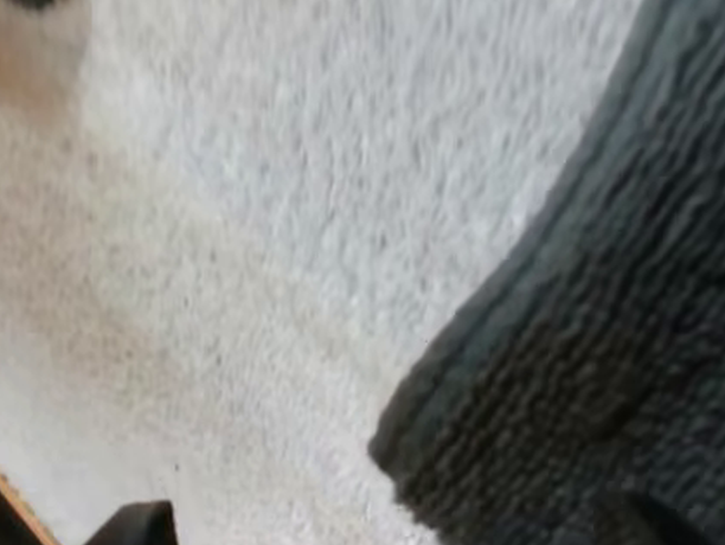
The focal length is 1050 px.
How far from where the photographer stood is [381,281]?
207 millimetres

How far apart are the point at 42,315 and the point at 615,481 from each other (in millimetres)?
219

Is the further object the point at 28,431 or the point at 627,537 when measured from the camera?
the point at 28,431

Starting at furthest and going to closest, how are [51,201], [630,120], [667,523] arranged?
[51,201] → [630,120] → [667,523]

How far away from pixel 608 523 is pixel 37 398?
0.281 metres

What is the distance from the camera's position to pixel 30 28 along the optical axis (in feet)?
0.947

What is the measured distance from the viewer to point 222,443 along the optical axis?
26.8 centimetres

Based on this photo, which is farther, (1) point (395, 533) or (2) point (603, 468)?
(1) point (395, 533)

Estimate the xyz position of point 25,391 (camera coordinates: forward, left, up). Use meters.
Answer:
(0.370, 0.120, -0.042)

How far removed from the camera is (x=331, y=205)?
212 millimetres

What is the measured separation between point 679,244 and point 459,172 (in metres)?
0.044

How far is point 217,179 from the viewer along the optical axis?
23.7 centimetres

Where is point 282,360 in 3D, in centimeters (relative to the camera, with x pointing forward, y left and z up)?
(23.7, 1.8, -2.0)

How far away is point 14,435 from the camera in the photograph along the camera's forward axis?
39.1 cm

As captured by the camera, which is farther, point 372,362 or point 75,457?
point 75,457

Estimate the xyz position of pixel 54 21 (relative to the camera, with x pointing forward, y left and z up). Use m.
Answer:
(0.275, 0.079, 0.065)

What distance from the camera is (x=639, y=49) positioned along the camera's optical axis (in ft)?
0.505

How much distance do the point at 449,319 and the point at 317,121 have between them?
4.7 centimetres

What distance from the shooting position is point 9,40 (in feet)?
0.989

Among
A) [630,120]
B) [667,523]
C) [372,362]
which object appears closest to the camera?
[667,523]

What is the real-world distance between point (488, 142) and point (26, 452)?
268 mm

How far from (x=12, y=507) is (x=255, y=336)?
0.223 metres

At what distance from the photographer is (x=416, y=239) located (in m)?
0.197
